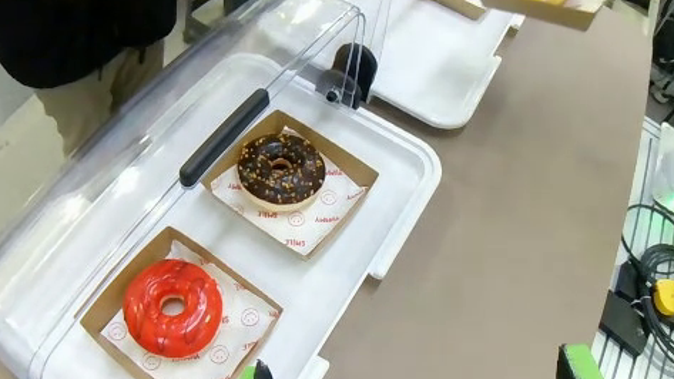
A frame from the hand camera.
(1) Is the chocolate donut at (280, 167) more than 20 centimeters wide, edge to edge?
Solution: no
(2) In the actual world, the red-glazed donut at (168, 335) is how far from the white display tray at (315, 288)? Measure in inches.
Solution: 5.9 inches
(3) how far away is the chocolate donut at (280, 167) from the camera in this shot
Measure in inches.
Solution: 20.8 inches
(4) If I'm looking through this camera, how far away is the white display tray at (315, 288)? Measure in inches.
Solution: 19.8 inches
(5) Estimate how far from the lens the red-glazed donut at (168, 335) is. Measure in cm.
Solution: 41.8 centimeters
